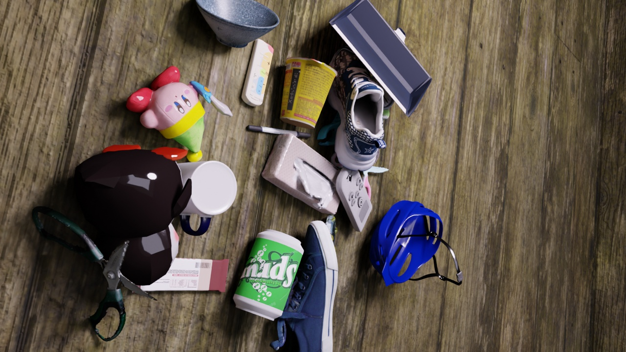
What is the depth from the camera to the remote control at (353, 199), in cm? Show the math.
Opposite edges: (340, 169), (365, 225)
Physical span parallel to the image plane ≈ 12.7 cm
Span in the image = sqrt((365 - 340)^2 + (225 - 169)^2) = 61 px
Focal length ≈ 450 px
Depth = focal length * physical span / span in the image = 450 * 12.7 / 61 = 93.7 cm
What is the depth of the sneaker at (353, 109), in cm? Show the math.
Opposite edges: (348, 49), (354, 170)
Physical span parallel to the image plane ≈ 23.8 cm
Span in the image = sqrt((354 - 348)^2 + (170 - 49)^2) = 121 px
Depth = focal length * physical span / span in the image = 450 * 23.8 / 121 = 88.5 cm
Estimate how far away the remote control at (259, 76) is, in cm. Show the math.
Opposite edges: (264, 41), (249, 105)
Physical span parallel to the image plane ≈ 12.0 cm
Span in the image = sqrt((264 - 249)^2 + (105 - 41)^2) = 66 px
Depth = focal length * physical span / span in the image = 450 * 12.0 / 66 = 81.8 cm
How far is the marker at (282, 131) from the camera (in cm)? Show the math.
Opposite edges: (246, 127), (310, 136)
Physical span parallel to the image plane ≈ 12.3 cm
Span in the image = sqrt((310 - 246)^2 + (136 - 127)^2) = 65 px
Depth = focal length * physical span / span in the image = 450 * 12.3 / 65 = 85.2 cm
